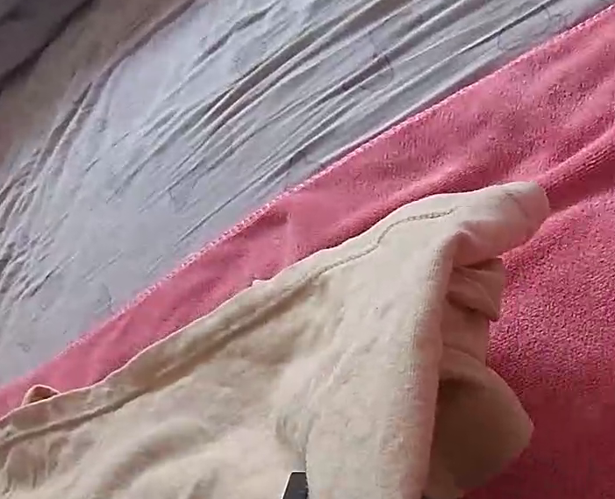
- camera depth of the spot at column 74, row 137 (inches): 22.3
- 3D distance between the spot at column 598, row 241 and the spot at column 521, row 391 (inches): 2.3
- real distance the spot at column 74, row 137 to the spot at column 274, row 216 (inches): 12.8
- the spot at column 274, row 216 distance to camera (inches): 12.7
- estimated 3D distance, the spot at column 89, row 32 to the spot at column 472, row 177 (inches): 23.5
- the spot at column 472, row 177 depth (from camera) (inches): 10.2
